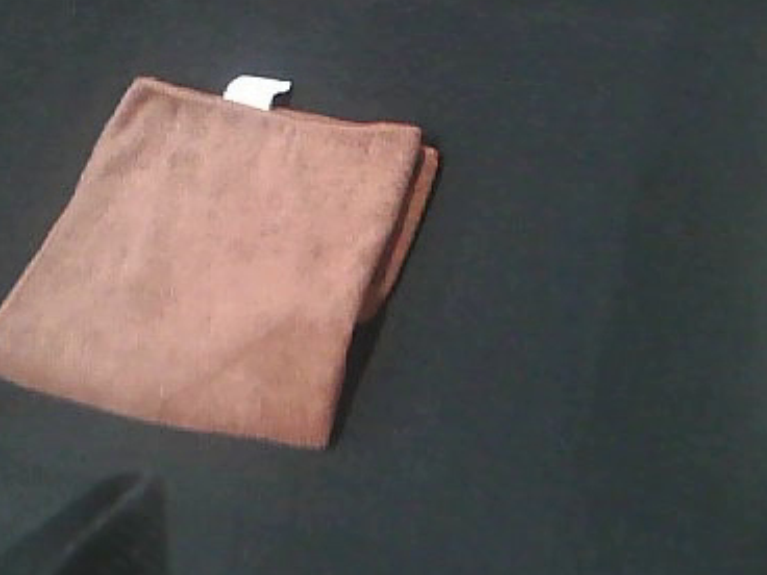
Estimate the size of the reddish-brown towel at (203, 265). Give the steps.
Physical size ≈ 16.4 cm
Opposite edges: (158, 421), (250, 109)
Apparent size = √((250 − 158)² + (421 − 109)²) = 325 px
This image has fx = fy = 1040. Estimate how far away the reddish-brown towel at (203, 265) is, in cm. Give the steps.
Distance = focal length × physical size ÷ apparent size = 1040 × 16.4 ÷ 325 = 52.5 cm
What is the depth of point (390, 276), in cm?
48.2
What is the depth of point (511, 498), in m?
0.432
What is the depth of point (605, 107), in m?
0.509
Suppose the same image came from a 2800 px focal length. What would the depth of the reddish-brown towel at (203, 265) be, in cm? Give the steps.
Distance = focal length × physical size ÷ apparent size = 2800 × 16.4 ÷ 325 = 141.3 cm
